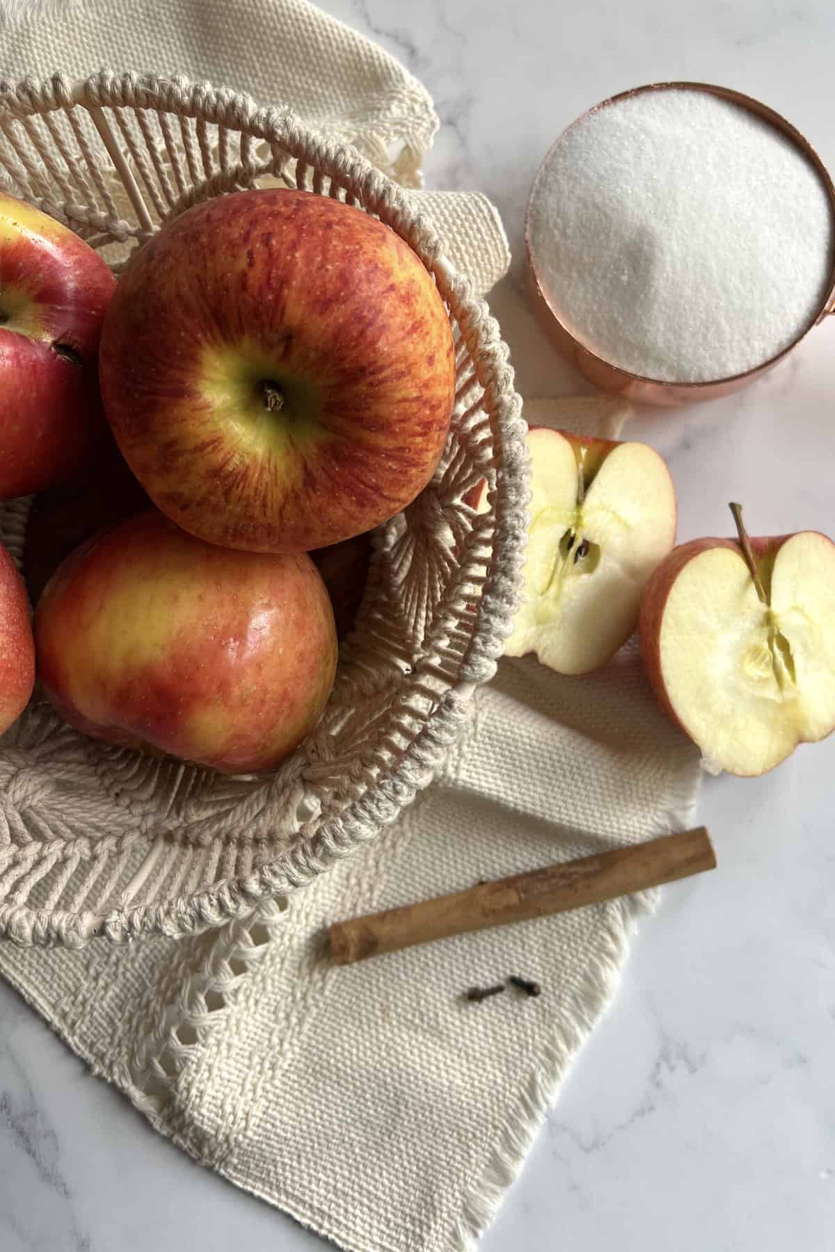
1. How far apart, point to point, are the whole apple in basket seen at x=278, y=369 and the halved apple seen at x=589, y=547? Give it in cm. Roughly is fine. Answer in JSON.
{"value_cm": 11}
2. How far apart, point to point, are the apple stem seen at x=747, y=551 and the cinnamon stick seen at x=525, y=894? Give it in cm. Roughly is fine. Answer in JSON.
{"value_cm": 10}
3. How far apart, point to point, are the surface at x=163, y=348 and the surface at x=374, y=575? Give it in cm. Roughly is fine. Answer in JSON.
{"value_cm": 8}
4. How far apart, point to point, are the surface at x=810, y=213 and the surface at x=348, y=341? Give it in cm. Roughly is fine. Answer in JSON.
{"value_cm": 14}
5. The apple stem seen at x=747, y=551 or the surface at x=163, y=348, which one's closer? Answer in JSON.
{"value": "surface at x=163, y=348"}
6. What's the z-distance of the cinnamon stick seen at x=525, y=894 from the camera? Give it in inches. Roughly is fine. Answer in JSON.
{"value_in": 14}
